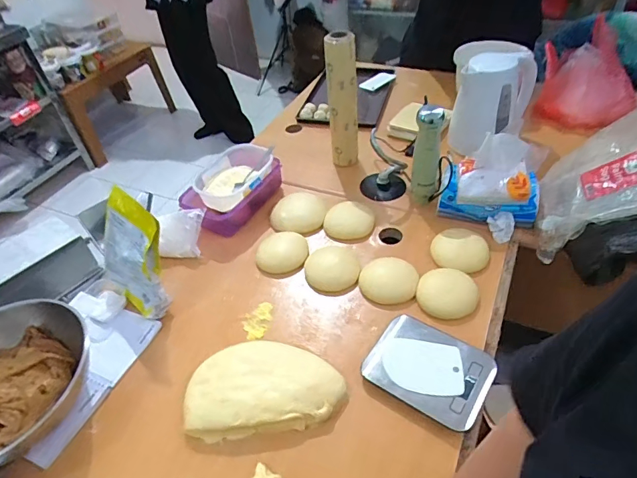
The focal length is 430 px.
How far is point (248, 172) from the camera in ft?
3.09

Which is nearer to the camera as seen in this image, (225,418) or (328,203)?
(225,418)

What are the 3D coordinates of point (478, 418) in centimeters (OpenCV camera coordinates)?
(21.9, 24.6, 58.4)

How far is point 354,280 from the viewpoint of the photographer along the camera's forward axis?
2.615 feet

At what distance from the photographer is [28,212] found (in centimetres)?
200.7

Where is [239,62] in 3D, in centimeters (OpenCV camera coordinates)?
(-48.6, -109.0, 263.6)

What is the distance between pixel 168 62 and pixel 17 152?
0.91 m

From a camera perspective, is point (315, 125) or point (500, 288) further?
point (315, 125)

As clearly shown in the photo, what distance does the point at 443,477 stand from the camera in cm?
55.2

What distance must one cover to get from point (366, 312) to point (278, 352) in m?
0.17

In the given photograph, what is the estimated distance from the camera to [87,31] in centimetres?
218.5

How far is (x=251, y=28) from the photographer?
2.40 metres

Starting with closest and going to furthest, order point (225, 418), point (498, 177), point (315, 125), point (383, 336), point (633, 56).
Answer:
point (225, 418)
point (383, 336)
point (498, 177)
point (315, 125)
point (633, 56)

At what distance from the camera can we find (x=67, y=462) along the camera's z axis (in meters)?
0.60

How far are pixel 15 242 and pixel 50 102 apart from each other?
1.39 meters

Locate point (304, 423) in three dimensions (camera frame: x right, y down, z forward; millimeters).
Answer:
(-19, 261, 603)

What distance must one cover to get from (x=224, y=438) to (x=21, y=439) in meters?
0.28

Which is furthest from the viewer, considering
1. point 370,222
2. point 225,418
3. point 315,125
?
point 315,125

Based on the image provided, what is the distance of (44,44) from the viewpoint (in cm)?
211.5

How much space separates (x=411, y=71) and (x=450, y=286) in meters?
0.86

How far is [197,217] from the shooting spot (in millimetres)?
843

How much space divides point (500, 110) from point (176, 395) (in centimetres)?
88.3

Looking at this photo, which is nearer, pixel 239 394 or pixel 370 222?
pixel 239 394
